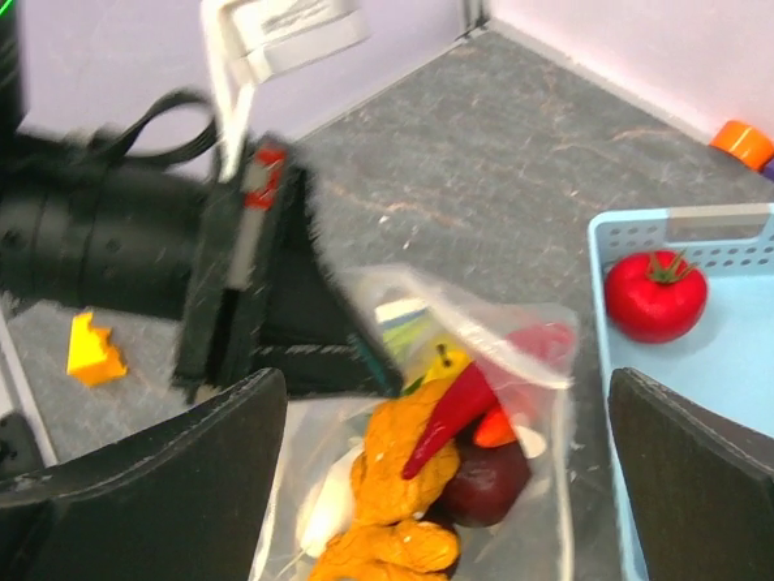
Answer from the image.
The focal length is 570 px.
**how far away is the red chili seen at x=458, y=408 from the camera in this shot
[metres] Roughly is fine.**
~0.29 metres

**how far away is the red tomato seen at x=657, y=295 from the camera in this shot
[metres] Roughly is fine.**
~0.44 metres

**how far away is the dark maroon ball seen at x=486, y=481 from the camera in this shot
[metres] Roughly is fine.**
~0.31 metres

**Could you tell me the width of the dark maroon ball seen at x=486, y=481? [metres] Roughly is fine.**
~0.04 metres

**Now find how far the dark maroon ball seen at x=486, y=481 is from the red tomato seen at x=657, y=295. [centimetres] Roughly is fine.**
~22 centimetres

